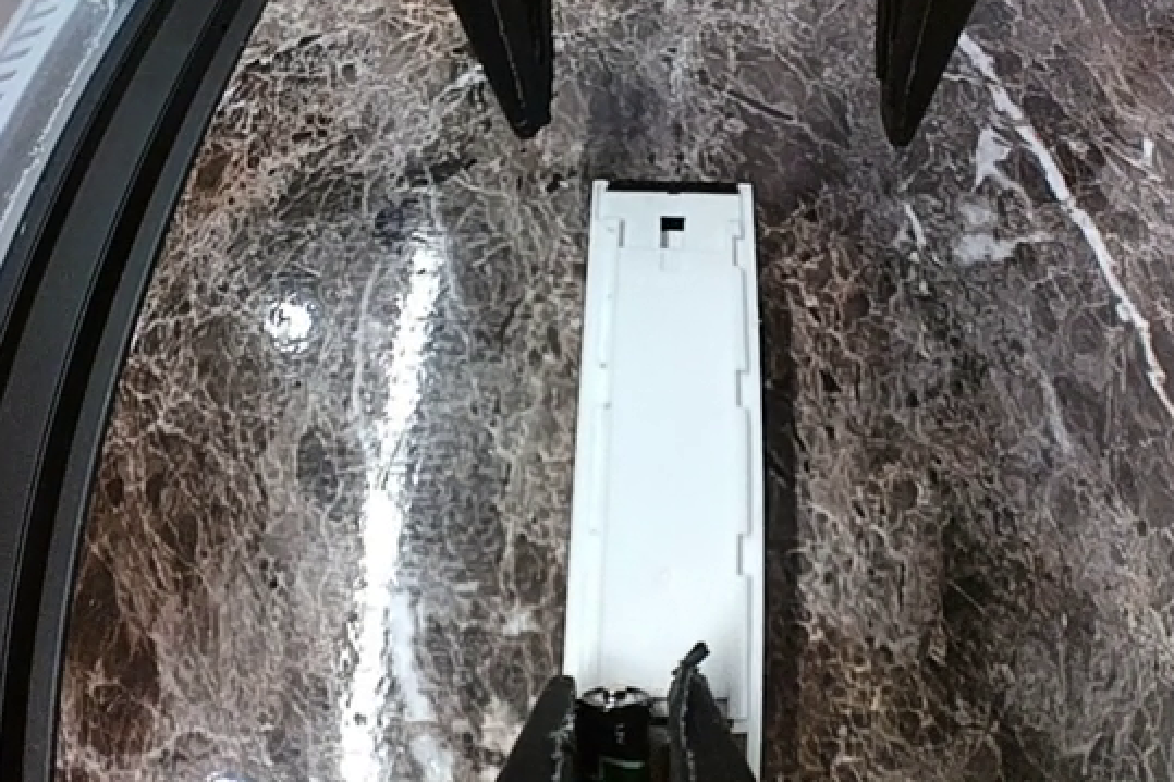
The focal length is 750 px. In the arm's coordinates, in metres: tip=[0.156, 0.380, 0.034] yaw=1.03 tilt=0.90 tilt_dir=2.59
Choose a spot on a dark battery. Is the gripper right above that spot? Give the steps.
Dark battery: pixel (613, 715)
Spot straight below the gripper: (621, 697)
Error right in the picture: about -0.002 m
Error up in the picture: about -0.001 m
Picture right, in the arm's axes = (cos(yaw), sin(yaw)) = (cos(1.03), sin(1.03)) = (0.515, 0.857)
Picture up, in the arm's axes = (-sin(yaw), cos(yaw)) = (-0.857, 0.515)
Move = error right * picture right + error up * picture up = -0.002 * (0.515, 0.857) + (-0.001) * (-0.857, 0.515) = (0.000, -0.002) m
Target = tip + move = (0.156, 0.380) + (0.000, -0.002) = (0.156, 0.378) m
Length of the move = sqrt(0.000^2 + (-0.002)^2) = 0.002 m
Lined up (within 0.02 m)? 0.002 < 0.02, so yes
